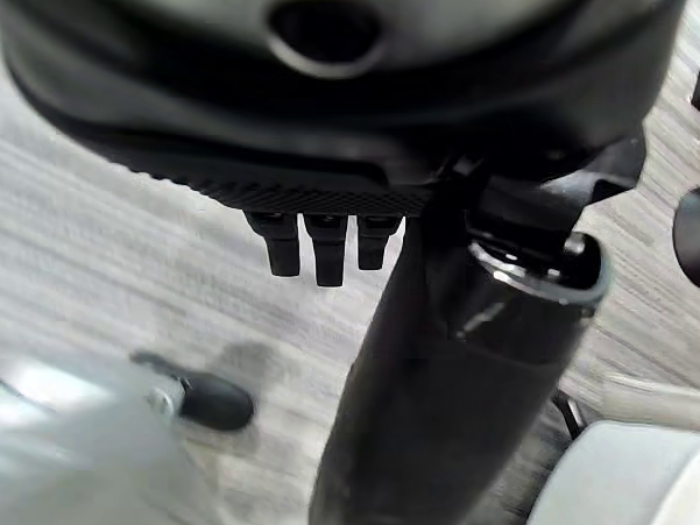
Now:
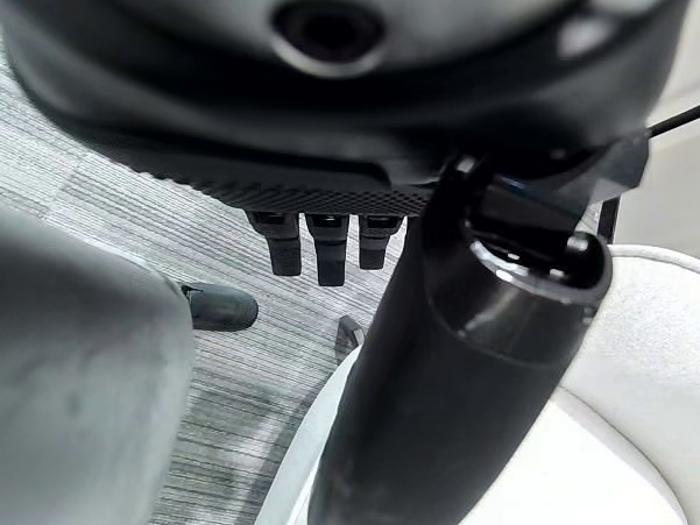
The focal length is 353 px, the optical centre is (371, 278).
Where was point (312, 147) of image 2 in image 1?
on the gripper
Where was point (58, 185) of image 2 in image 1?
hidden
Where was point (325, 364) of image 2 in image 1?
hidden
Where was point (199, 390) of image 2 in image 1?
hidden
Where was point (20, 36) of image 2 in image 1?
on the gripper
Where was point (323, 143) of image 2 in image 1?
on the gripper
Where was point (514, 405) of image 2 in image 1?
on the gripper
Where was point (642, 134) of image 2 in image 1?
on the gripper
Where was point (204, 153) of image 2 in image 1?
on the gripper
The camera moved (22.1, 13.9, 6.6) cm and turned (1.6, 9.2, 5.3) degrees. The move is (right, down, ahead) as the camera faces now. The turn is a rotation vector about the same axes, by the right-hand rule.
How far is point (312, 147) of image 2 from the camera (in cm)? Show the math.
Same point in image 1: it moves with the camera, so can't triangulate
Depth: about 6.0 cm
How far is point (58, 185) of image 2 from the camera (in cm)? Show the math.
Same point in image 1: hidden, so can't triangulate
Depth: about 49.6 cm
